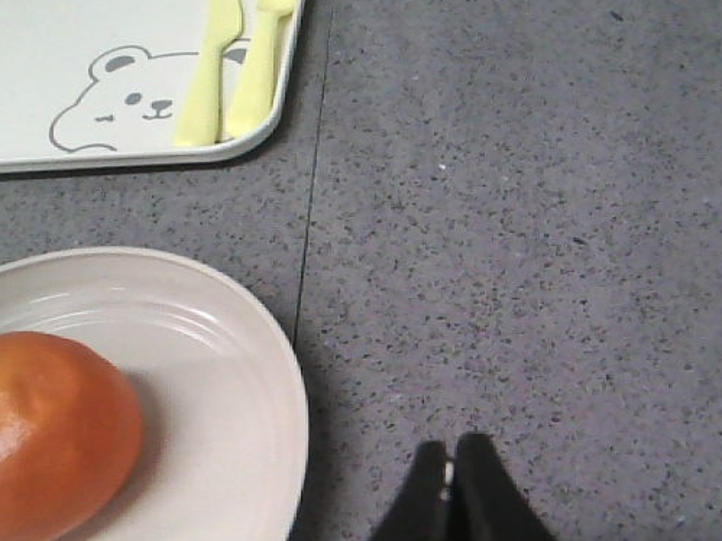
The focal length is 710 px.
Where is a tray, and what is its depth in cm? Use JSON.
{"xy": [86, 38], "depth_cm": 44.1}
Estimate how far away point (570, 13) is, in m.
0.43
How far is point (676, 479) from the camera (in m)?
0.25
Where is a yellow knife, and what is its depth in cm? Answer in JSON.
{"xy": [198, 125], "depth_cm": 37.4}
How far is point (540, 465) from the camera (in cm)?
25.7
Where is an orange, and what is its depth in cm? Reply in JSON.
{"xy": [67, 414], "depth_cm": 22.8}
